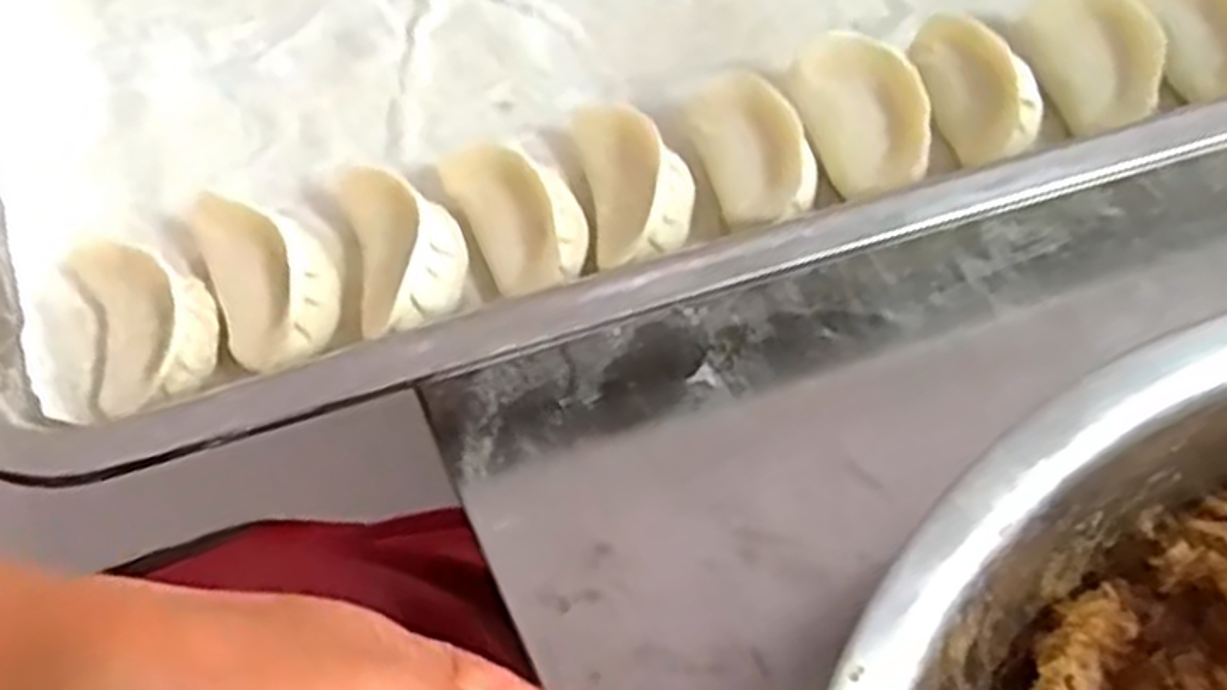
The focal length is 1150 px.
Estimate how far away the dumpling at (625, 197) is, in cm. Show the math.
Edge pixels: (620, 104), (650, 257)
Physical size ≈ 4.5 cm
Size in pixels = √((650 - 620)² + (257 - 104)²) = 156 px
Depth = focal length · physical size / size in pixels = 1150 · 4.5 / 156 = 33.2 cm
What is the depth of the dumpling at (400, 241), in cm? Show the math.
Edge pixels: (376, 166), (407, 329)
Physical size ≈ 4.6 cm
Size in pixels = √((407 - 376)² + (329 - 166)²) = 166 px
Depth = focal length · physical size / size in pixels = 1150 · 4.6 / 166 = 31.9 cm
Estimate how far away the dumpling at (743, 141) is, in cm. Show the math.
Edge pixels: (723, 74), (784, 220)
Physical size ≈ 4.6 cm
Size in pixels = √((784 - 723)² + (220 - 74)²) = 158 px
Depth = focal length · physical size / size in pixels = 1150 · 4.6 / 158 = 33.5 cm
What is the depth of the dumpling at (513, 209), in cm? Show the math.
Edge pixels: (480, 143), (555, 285)
Physical size ≈ 4.5 cm
Size in pixels = √((555 - 480)² + (285 - 143)²) = 161 px
Depth = focal length · physical size / size in pixels = 1150 · 4.5 / 161 = 32.1 cm
